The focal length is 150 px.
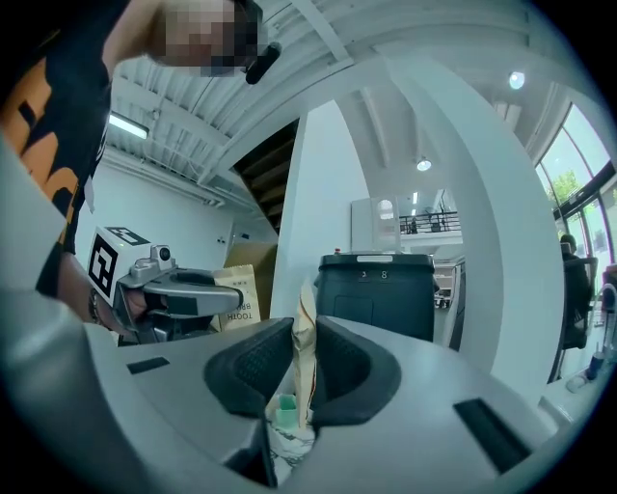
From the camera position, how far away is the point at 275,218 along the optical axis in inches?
104.26

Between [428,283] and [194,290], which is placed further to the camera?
[428,283]

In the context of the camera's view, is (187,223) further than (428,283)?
Yes

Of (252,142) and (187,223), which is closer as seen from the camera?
(252,142)

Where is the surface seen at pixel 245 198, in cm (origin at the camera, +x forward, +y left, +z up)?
(292.6, 131.4, 98.7)

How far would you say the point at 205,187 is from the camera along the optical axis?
93.76 inches

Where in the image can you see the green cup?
[284,410]

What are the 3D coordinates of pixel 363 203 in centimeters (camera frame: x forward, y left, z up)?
(162.3, -68.6, 48.5)

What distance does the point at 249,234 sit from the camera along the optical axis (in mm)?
3715

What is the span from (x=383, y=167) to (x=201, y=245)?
586.0cm

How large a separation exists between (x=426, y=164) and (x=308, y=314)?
18.293ft

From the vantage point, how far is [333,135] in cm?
145.8

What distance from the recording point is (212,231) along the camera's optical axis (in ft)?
9.813

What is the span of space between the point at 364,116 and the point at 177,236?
5025 millimetres

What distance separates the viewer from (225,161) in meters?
1.797

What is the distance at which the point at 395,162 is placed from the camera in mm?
3963

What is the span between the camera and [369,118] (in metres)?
2.725

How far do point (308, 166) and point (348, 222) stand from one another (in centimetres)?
82.1
